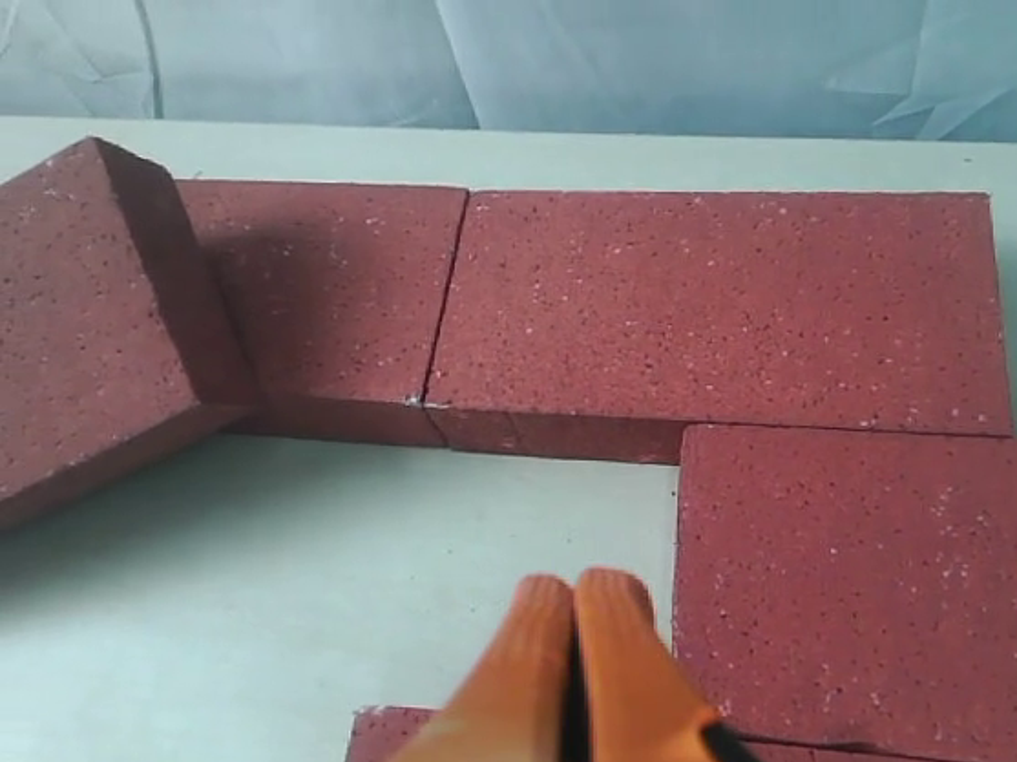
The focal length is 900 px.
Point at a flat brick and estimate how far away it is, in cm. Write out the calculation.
Pixel: (913, 592)
Edge pixels: (917, 755), (934, 438)
Size in pixels = √((934 − 917)² + (755 − 438)²) = 317 px
Actual size ≈ 11.5 cm
Distance = focal length × actual size ÷ size in pixels = 900 × 11.5 ÷ 317 = 32.6 cm
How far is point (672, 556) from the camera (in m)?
0.390
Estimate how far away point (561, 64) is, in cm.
48.6
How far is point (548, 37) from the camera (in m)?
0.472
